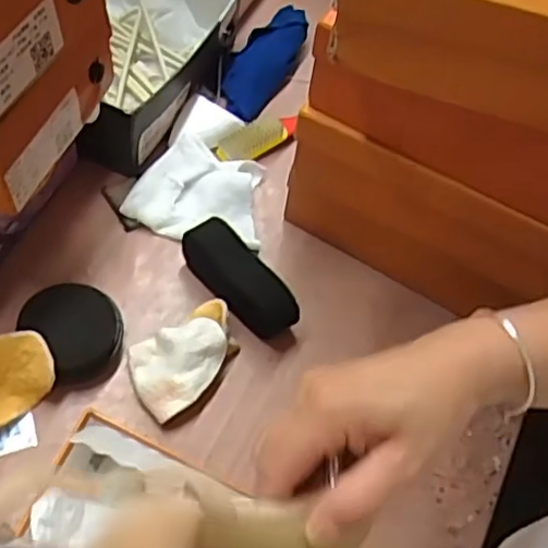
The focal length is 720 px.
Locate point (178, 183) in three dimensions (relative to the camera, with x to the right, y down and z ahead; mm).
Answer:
(-101, -95, 739)

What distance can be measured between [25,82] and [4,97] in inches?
0.84

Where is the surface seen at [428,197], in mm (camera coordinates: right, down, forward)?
(123, -63, 589)

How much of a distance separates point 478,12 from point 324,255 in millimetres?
356

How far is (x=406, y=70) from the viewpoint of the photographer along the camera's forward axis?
0.477m

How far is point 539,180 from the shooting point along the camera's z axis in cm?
51.9

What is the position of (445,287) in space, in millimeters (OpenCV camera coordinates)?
(150, 10, 661)

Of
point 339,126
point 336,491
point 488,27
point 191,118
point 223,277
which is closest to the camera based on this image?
point 336,491

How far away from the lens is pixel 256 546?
1.066 feet

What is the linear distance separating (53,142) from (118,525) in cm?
37.5

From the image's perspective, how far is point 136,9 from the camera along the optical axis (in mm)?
822

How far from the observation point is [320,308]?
682mm

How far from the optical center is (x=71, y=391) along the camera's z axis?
0.627 meters

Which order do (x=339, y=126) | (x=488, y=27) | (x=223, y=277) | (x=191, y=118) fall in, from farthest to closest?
(x=191, y=118) → (x=223, y=277) → (x=339, y=126) → (x=488, y=27)

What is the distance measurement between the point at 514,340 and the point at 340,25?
0.223 meters

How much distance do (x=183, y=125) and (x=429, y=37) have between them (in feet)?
1.201

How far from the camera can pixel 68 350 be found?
60.3 centimetres

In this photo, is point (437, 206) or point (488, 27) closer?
point (488, 27)

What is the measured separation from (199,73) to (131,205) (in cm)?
18.2

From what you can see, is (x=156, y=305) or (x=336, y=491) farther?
(x=156, y=305)

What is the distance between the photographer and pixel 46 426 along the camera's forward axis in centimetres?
61.7

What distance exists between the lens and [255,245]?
0.715 m

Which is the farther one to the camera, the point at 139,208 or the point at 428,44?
the point at 139,208
